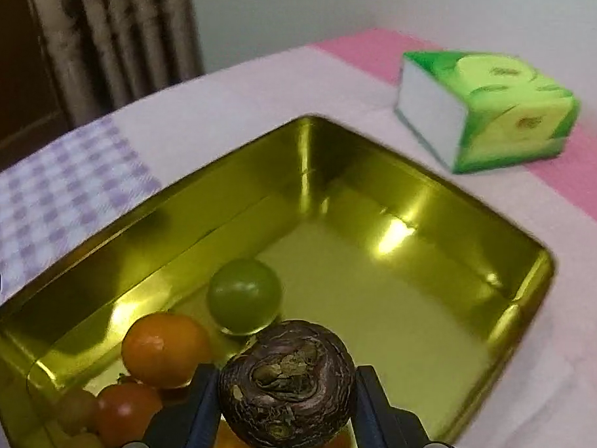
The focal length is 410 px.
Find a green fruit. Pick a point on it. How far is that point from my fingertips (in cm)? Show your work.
Where the fingertips would meet: at (286, 382), depth ≈ 12.9 cm
Green fruit: at (243, 298), depth ≈ 18.4 cm
Ahead = object depth - fingertip depth = 18.4 - 12.9 = 5.5 cm
Right of the fingertips ≈ -1.9 cm
Down from the fingertips ≈ -2.4 cm
Distance = sqrt(ahead^2 + right^2 + down^2) = sqrt(5.5^2 + (-1.9)^2 + (-2.4)^2) = 6.3 cm
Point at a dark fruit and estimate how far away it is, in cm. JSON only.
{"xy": [287, 393], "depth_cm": 10.0}
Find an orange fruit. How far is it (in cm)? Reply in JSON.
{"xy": [163, 348], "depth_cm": 16.4}
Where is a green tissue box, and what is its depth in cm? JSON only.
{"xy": [483, 111], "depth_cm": 23.7}
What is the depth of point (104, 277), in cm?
20.3
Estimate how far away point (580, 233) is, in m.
0.239
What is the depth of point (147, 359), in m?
0.164
